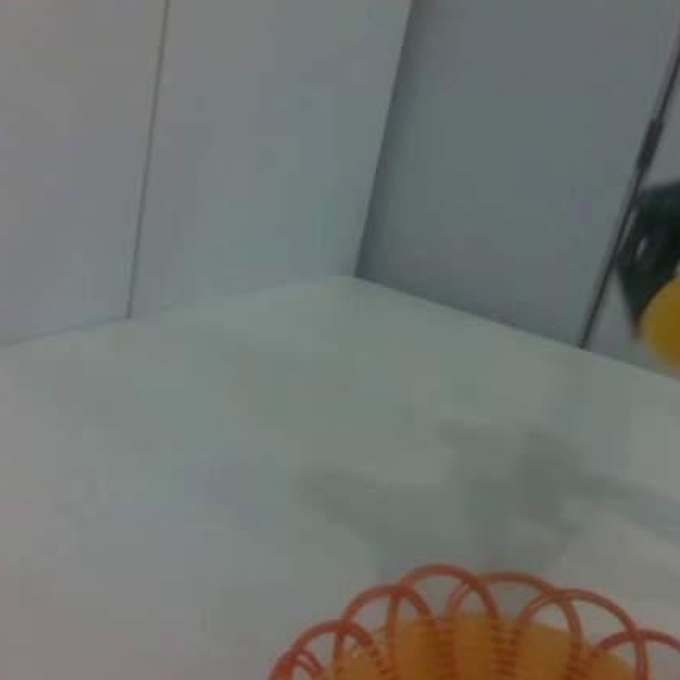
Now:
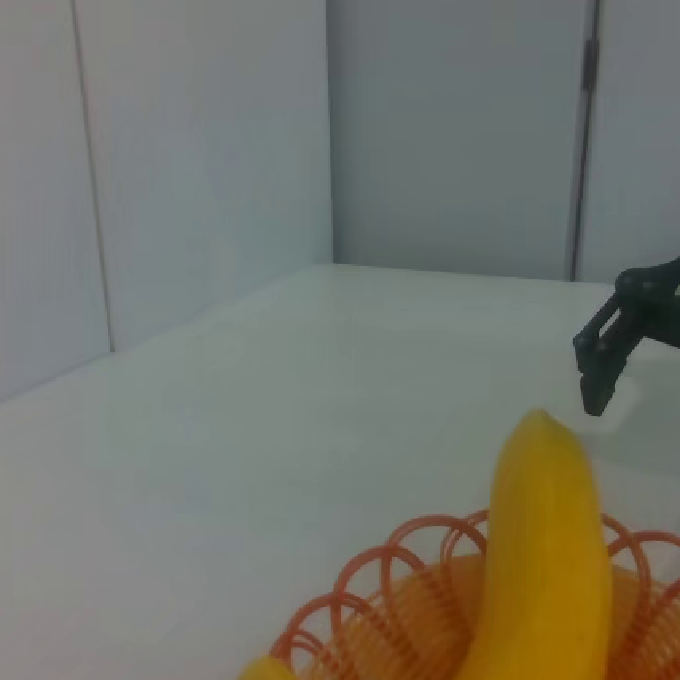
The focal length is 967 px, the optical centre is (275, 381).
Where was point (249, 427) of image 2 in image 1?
[252, 425]
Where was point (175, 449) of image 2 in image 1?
[177, 431]
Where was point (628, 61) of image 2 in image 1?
out of view
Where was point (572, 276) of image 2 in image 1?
[583, 344]
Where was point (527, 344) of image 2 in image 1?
[533, 403]
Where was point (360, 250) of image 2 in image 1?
[382, 271]
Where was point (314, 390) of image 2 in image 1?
[320, 402]
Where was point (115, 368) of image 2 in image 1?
[127, 334]
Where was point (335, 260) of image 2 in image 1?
[357, 275]
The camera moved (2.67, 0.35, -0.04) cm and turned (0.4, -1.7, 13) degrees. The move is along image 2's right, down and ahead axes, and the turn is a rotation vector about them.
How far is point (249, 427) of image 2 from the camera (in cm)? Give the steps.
Same point in image 1: (252, 425)
Lens distortion: small
With the camera's turn undone = (252, 425) rotated by (-0.4, 1.7, -13) degrees = (292, 433)
Parallax in x = 292 - 249 = 43 px
Pixels from centre = 292 - 275 = 17 px
Depth = (focal length × move right - pixels from centre × move ahead) / parallax = (967 × 2.67 - 17 × (-0.04)) / 43 = (2581.89 - (-0.68)) / 43 = 2582.57 / 43 = 60.1 cm
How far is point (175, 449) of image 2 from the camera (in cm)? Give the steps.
Same point in image 1: (177, 431)
Lens distortion: small
With the camera's turn undone = (177, 431) rotated by (-0.4, 1.7, -13) degrees = (220, 455)
Parallax in x = 220 - 175 = 45 px
Pixels from centre = 220 - 275 = -55 px
Depth = (focal length × move right - pixels from centre × move ahead) / parallax = (967 × 2.67 - (-55) × (-0.04)) / 45 = (2581.89 - 2.2) / 45 = 2579.69 / 45 = 57.3 cm
